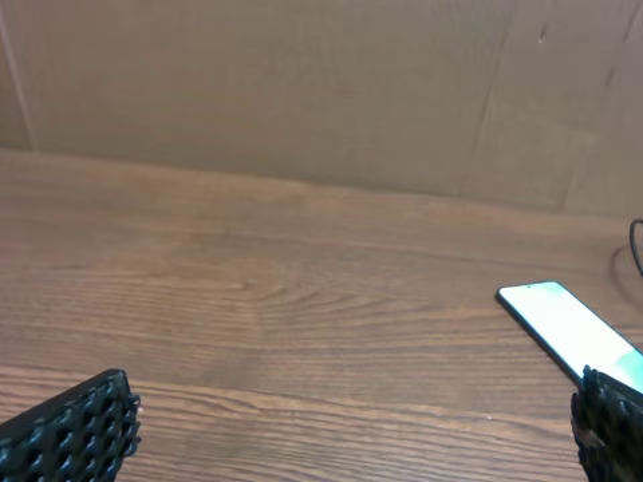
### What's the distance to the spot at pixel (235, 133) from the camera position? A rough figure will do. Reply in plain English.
Looks like 0.62 m.

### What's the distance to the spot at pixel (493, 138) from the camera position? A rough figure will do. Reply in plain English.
Looks like 0.58 m.

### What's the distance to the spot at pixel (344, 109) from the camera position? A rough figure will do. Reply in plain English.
Looks like 0.58 m.

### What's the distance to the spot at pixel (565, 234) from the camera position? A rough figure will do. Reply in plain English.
Looks like 0.55 m.

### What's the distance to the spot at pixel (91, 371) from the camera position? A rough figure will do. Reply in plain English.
Looks like 0.31 m.

